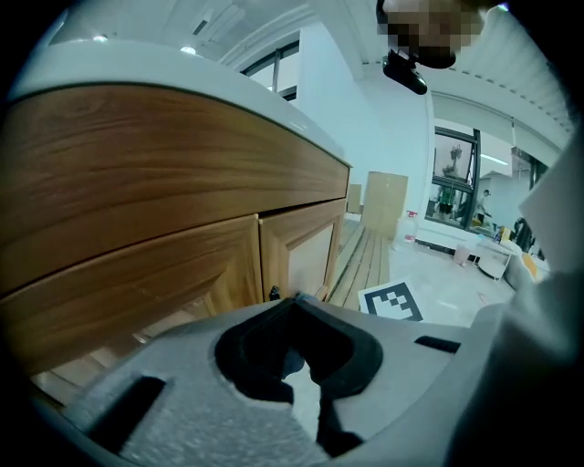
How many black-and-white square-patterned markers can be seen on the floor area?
Just one
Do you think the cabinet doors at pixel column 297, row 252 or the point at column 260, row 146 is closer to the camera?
The point at column 260, row 146.
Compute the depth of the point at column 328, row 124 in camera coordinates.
202.2 centimeters.
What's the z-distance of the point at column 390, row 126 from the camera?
151.7 centimeters.
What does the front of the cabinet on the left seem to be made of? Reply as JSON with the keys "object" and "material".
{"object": "cabinet front", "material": "wood or wood-look panel"}
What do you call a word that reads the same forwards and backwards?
A palindrome
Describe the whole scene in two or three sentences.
A wide-angle view from a gripper shows a brown cabinet with a pale countertop on the left, inside a bright white room. Further back are a tan board, windows and various items near the wall. The gripper's grey and black parts fill the bottom of the view, and someone's blurred face is partly visible at the top.
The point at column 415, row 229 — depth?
133.9 centimeters.
